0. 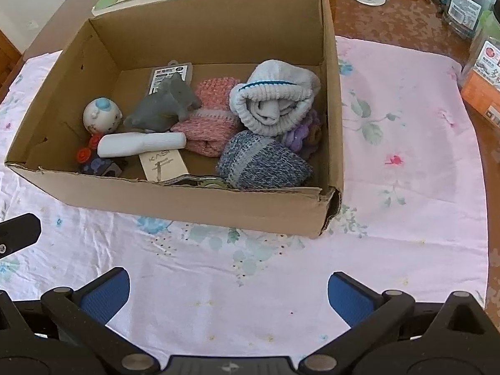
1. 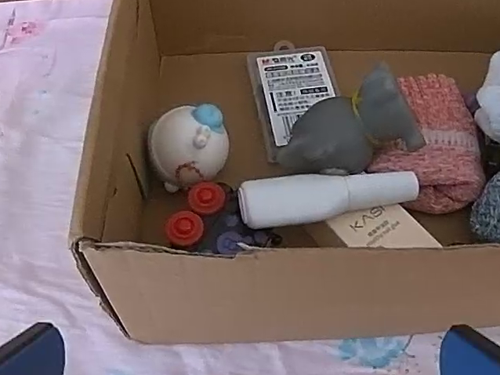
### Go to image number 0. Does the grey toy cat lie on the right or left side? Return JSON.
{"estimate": "left"}

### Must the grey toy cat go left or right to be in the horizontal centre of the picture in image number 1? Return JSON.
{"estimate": "left"}

